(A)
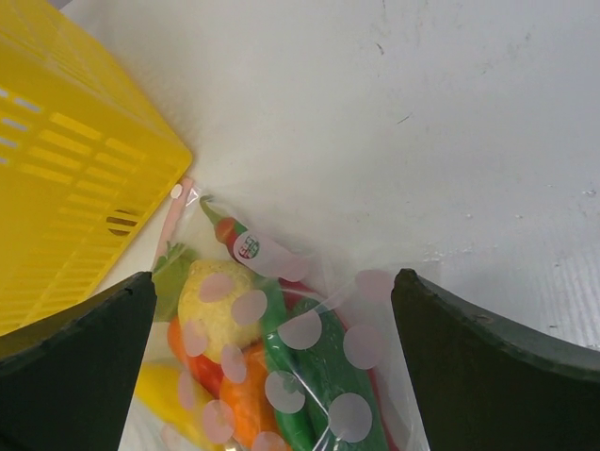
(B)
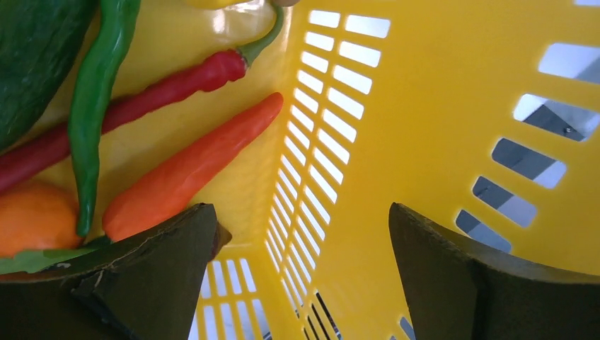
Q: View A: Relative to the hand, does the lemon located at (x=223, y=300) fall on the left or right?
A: left
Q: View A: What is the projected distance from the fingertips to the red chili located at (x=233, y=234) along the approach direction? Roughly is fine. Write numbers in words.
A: fourteen centimetres
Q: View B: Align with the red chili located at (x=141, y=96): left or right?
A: left
